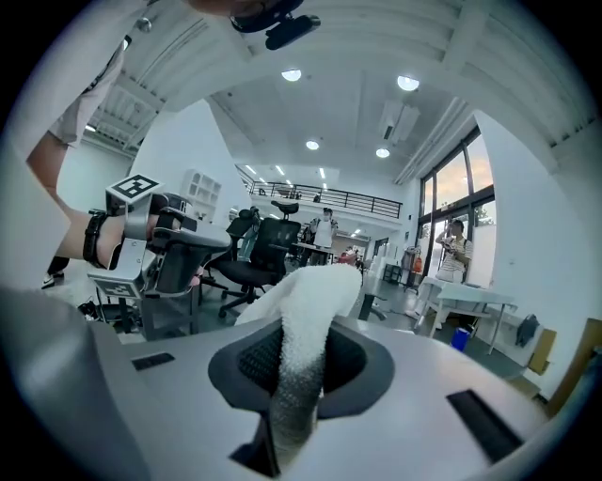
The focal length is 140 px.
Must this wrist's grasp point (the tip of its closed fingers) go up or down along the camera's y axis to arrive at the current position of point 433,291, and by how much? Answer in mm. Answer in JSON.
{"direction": "down", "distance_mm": 568}

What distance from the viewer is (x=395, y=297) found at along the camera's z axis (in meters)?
3.15

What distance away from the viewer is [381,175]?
6.42 metres

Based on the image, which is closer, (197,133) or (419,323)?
(419,323)

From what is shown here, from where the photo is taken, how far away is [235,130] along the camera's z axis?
5.96 metres

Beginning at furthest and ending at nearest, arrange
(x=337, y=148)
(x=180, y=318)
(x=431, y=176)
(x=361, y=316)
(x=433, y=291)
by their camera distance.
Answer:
1. (x=337, y=148)
2. (x=431, y=176)
3. (x=433, y=291)
4. (x=180, y=318)
5. (x=361, y=316)

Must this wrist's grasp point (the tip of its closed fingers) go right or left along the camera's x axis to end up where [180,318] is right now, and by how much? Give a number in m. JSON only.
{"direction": "left", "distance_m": 0.829}

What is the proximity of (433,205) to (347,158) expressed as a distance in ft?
14.87

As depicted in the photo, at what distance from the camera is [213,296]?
1476mm

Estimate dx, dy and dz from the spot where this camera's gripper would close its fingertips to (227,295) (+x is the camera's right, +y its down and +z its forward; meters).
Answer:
(-0.978, 0.627, 1.514)

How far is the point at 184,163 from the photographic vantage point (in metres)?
2.38

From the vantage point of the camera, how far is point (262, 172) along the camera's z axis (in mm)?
8217

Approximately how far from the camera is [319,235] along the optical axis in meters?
2.74

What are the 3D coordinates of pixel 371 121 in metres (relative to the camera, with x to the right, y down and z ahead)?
(2.530, -4.603, 4.166)

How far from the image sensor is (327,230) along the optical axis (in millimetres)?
2719

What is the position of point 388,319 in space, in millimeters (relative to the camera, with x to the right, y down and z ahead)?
(1262, 1167, 1797)

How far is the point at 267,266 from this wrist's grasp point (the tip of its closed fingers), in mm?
1541

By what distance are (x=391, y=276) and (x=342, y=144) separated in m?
6.35

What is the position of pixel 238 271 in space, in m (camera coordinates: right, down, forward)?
(-0.598, 0.262, 1.206)

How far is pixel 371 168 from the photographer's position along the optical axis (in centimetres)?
645.8

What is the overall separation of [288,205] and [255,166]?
8278 mm

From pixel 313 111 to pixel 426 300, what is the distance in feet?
22.04

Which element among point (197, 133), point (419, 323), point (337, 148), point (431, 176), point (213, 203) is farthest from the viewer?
point (337, 148)

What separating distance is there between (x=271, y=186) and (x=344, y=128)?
4909mm

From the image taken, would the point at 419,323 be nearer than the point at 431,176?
Yes

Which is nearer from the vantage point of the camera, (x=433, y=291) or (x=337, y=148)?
(x=433, y=291)

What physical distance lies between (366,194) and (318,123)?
12.825ft
